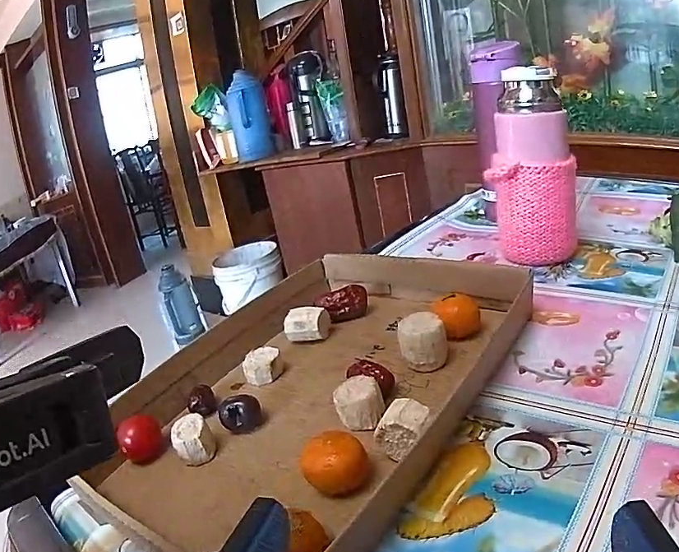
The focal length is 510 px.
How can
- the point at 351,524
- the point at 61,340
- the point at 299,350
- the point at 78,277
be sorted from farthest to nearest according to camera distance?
the point at 78,277 > the point at 61,340 > the point at 299,350 > the point at 351,524

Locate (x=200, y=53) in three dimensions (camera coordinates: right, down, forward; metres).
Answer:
(-0.655, -1.001, 2.053)

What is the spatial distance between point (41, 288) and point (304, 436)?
176.21 inches

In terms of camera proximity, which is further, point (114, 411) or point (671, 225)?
point (671, 225)

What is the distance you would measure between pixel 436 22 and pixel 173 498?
5.295 ft

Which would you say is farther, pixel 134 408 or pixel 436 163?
pixel 436 163

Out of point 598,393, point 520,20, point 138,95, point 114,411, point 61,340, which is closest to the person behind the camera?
point 598,393

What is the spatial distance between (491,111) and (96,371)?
55.0 cm

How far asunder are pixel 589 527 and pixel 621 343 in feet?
0.547

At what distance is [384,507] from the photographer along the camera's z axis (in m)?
0.198

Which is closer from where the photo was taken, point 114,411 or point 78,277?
point 114,411

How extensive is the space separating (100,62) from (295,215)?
4.316m

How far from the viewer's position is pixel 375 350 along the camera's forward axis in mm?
361

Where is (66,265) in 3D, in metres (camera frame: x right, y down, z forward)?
(-2.181, -0.177, 3.615)

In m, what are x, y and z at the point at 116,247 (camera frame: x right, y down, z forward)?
(-1.739, -0.281, 3.661)

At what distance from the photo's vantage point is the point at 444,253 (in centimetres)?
53.6

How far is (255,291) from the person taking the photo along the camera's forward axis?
2.059m

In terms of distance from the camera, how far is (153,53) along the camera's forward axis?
218.9cm

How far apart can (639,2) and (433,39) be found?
663 millimetres

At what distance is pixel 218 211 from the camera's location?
227.2 cm

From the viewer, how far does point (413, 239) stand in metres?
0.576

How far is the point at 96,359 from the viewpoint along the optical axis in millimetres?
137

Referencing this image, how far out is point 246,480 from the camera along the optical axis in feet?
0.864
